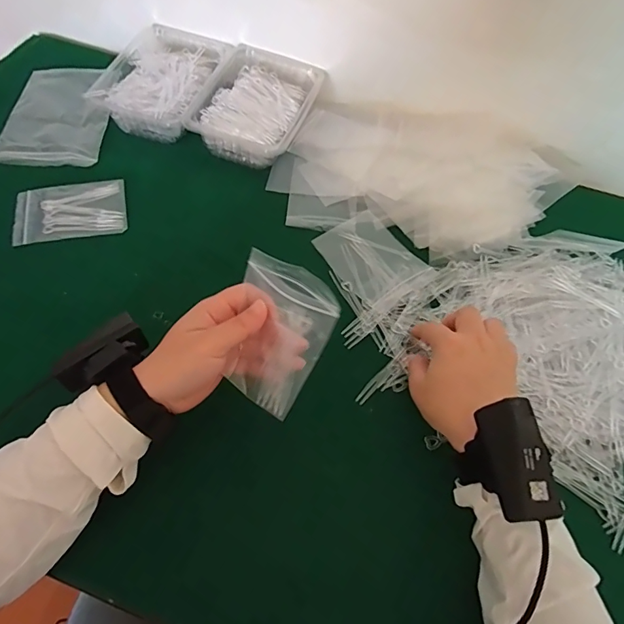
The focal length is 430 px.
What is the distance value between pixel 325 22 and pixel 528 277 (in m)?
0.39

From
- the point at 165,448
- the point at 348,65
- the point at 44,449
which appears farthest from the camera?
the point at 348,65

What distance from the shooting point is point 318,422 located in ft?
1.67

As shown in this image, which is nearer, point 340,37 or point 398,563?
point 398,563

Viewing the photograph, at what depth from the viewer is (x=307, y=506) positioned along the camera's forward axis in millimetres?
481

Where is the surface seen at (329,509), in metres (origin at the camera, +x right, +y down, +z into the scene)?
(0.017, 0.220, 0.474)

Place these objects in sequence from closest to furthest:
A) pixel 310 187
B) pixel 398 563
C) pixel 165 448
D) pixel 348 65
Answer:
1. pixel 398 563
2. pixel 165 448
3. pixel 310 187
4. pixel 348 65

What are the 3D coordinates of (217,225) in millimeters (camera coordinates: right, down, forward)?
(-110, -97, 489)

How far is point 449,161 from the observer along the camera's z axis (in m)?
0.52

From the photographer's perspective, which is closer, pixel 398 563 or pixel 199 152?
pixel 398 563

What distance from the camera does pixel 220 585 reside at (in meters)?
0.45

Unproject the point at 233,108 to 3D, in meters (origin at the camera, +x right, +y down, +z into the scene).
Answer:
(-0.098, -0.247, 0.533)

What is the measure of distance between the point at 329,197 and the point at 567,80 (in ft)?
1.05

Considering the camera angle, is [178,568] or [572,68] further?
[572,68]

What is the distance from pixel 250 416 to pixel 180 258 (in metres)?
0.20

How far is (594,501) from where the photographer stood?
380 millimetres

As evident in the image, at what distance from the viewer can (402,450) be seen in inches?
18.70

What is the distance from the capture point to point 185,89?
1.746 feet

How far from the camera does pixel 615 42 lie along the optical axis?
0.53m

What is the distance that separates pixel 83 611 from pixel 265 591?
225mm

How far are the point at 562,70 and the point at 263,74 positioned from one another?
366mm

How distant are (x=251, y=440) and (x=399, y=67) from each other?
518 millimetres

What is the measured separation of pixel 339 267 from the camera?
0.48 m
